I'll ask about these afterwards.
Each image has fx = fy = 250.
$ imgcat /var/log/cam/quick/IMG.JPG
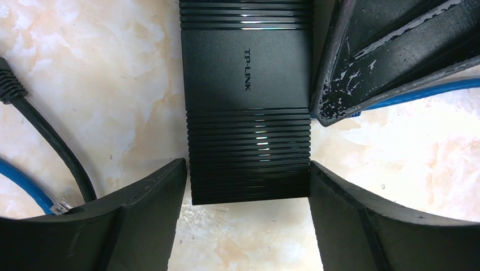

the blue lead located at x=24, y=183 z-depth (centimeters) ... 14
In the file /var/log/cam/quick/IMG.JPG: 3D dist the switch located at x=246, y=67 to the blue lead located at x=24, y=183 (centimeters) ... 14
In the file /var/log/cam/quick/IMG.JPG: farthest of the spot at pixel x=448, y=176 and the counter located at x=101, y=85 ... spot at pixel x=448, y=176
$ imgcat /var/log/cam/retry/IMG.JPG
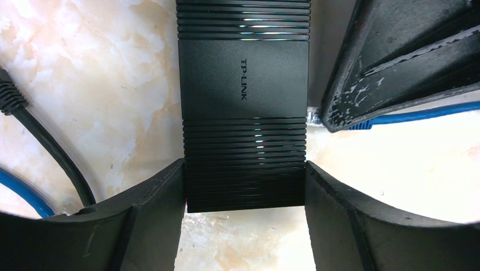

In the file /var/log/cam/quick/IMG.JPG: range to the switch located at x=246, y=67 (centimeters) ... 12
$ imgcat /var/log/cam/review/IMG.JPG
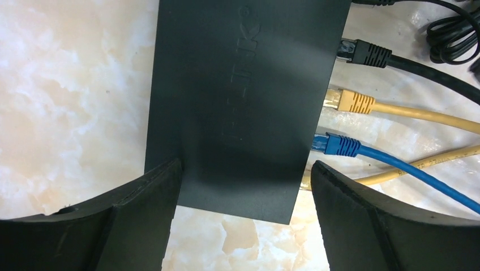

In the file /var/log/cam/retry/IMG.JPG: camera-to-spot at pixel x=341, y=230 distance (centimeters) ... 8
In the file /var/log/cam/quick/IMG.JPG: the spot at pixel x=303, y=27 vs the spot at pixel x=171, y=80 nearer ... spot at pixel x=303, y=27
